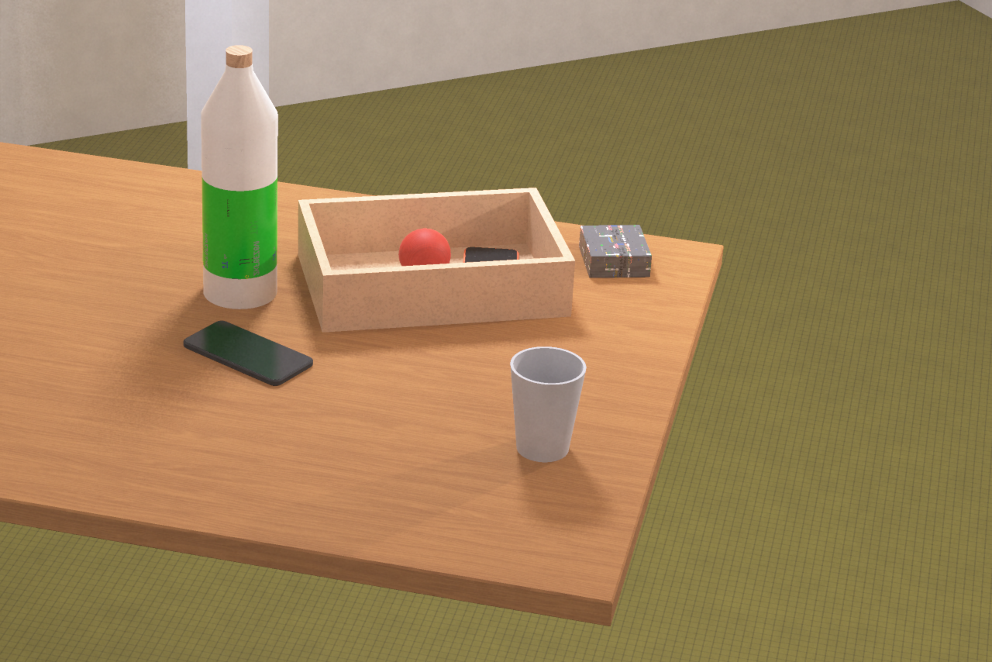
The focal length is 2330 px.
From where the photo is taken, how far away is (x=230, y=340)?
2.677 meters

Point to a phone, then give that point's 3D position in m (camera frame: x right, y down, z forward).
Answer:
(248, 353), at (-0.282, 0.025, 2.654)

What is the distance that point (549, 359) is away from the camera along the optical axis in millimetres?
2508

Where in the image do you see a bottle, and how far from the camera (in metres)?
[239, 187], 2.684 metres

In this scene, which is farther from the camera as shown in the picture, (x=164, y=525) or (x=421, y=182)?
(x=421, y=182)

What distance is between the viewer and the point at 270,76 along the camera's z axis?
5344 mm

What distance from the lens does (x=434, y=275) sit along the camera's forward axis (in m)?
2.717

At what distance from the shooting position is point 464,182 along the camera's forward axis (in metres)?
5.081

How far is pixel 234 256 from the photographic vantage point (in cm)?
272.6

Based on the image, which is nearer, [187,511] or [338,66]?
[187,511]

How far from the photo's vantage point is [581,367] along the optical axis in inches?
97.65

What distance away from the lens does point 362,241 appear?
2889 mm

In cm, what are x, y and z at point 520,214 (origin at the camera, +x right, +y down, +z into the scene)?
(3.1, -14.6, 291.9)

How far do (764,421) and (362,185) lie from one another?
1.206 m

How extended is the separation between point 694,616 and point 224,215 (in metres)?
1.331

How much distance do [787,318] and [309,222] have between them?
1977mm

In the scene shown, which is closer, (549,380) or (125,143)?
(549,380)

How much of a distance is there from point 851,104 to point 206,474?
3.400m

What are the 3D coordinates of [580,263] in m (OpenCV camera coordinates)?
(0.105, -0.084, 2.906)
